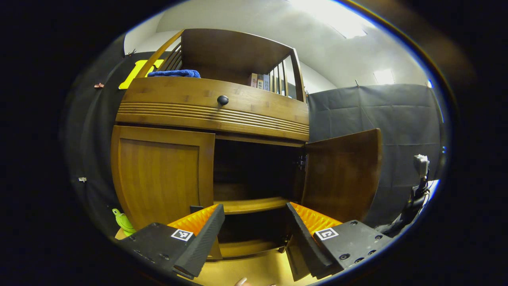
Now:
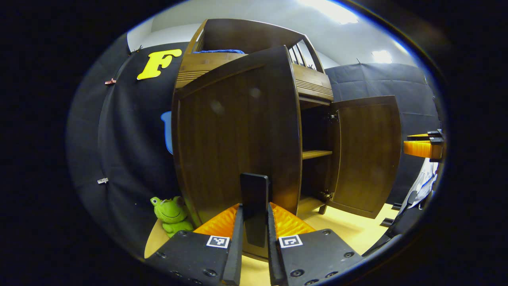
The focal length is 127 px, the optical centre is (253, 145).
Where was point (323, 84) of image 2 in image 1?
[297, 117]
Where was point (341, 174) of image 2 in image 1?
hidden
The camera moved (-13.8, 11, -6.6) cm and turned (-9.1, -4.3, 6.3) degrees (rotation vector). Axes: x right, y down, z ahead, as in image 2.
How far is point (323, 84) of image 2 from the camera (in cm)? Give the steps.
Match in image 1: (297, 117)
Lens distortion: too large to triangulate
Estimated depth ≈ 40.8 cm
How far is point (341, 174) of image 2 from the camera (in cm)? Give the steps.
Match in image 1: hidden, so can't triangulate
Estimated depth ≈ 41.2 cm
